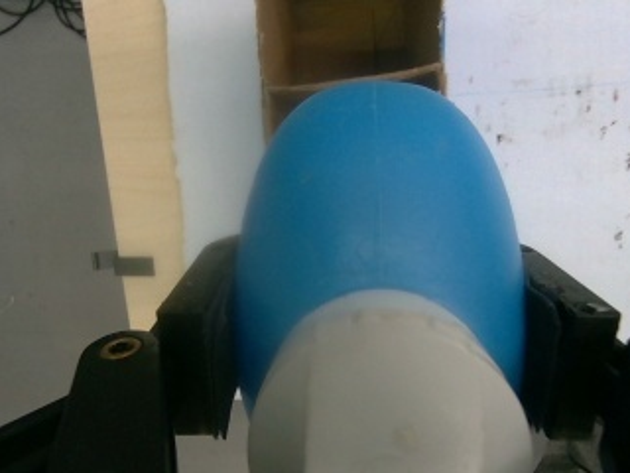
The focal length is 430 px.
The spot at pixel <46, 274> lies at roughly 1149 millimeters from the camera.
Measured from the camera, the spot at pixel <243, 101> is 404 millimeters away.
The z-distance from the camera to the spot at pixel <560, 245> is 396 millimeters.
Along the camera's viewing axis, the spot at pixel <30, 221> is 1125 millimeters out.
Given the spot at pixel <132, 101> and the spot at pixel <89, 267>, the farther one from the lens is the spot at pixel <89, 267>.
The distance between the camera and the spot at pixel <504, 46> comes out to 369 millimeters.
